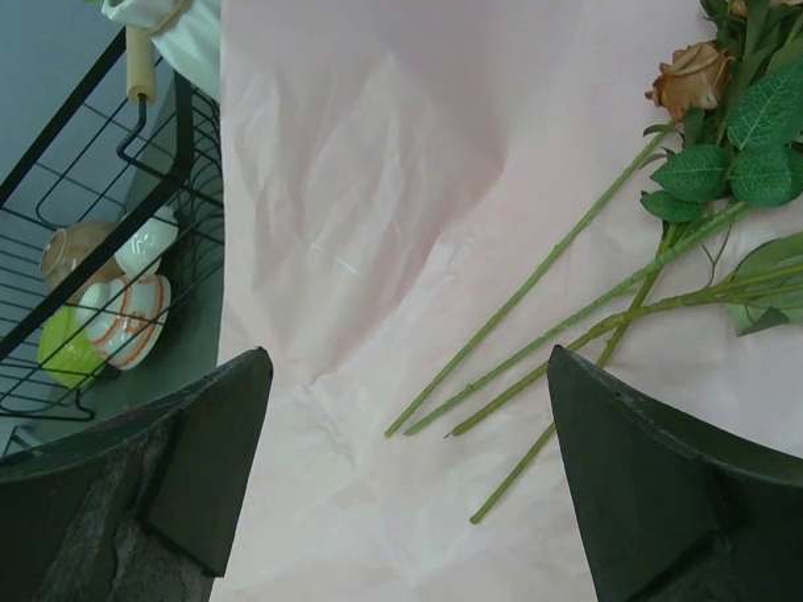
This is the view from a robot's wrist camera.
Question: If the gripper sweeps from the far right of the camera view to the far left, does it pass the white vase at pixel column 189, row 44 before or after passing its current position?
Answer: after

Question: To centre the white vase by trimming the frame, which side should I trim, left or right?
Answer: right

